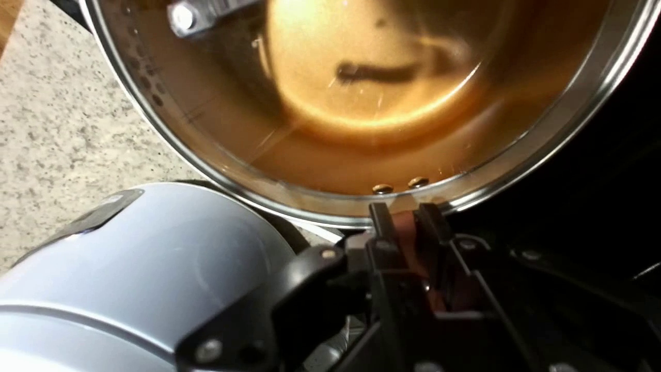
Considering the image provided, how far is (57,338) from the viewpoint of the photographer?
20.7 cm

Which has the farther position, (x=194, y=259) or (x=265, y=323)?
(x=194, y=259)

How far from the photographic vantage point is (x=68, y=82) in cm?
37.5

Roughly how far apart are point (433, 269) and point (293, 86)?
197 millimetres

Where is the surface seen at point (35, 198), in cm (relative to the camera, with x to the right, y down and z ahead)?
(-34.5, 1.3, 43.9)

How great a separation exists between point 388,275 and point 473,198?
8.8cm

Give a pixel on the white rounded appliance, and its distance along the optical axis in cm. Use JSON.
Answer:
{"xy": [135, 279], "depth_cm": 25.4}

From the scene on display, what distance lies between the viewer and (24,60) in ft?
1.22

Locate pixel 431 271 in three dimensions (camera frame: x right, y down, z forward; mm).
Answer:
(38, 33, 147)

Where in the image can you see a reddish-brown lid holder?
(406, 231)

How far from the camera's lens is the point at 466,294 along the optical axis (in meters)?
0.11

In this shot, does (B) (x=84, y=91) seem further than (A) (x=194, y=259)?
Yes

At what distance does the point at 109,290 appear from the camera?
24.0 cm

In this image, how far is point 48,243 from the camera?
293mm

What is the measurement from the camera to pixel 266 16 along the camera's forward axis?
278mm

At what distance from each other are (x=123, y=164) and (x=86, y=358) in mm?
253

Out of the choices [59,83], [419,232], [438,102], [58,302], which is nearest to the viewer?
[419,232]

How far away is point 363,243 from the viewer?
0.453 feet

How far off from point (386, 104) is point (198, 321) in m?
0.21
